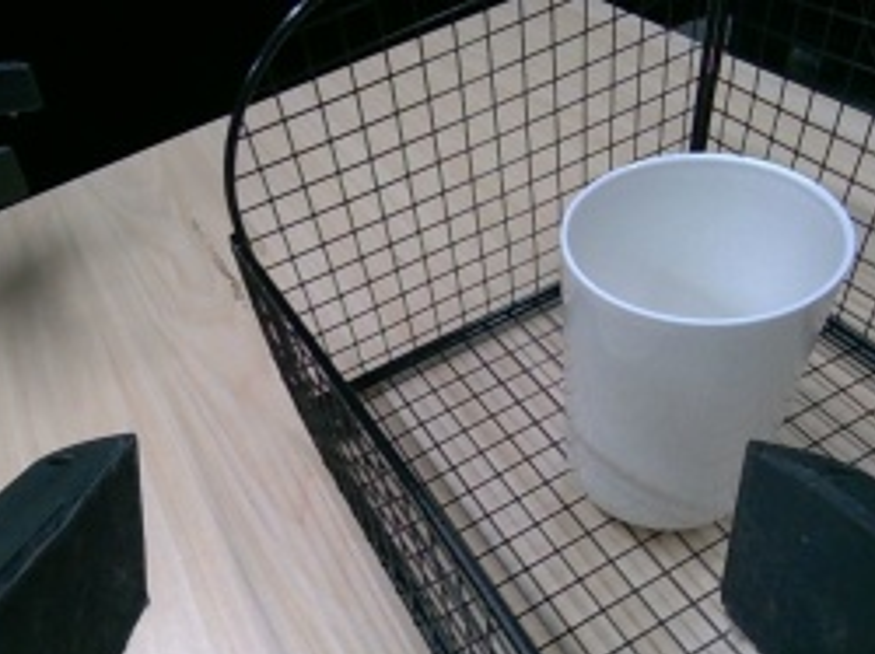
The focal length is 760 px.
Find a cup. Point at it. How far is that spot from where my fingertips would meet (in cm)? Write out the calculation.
Where the fingertips would meet: at (419, 463), depth ≈ 11.2 cm
Cup: at (698, 330), depth ≈ 18.1 cm
Ahead = object depth - fingertip depth = 18.1 - 11.2 = 6.9 cm
Right of the fingertips ≈ 7.2 cm
Down from the fingertips ≈ -2.8 cm
Distance = sqrt(ahead^2 + right^2 + down^2) = sqrt(6.9^2 + 7.2^2 + (-2.8)^2) = 10.4 cm
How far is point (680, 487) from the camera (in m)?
0.232
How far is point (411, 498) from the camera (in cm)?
17.7
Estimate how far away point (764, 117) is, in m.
0.417
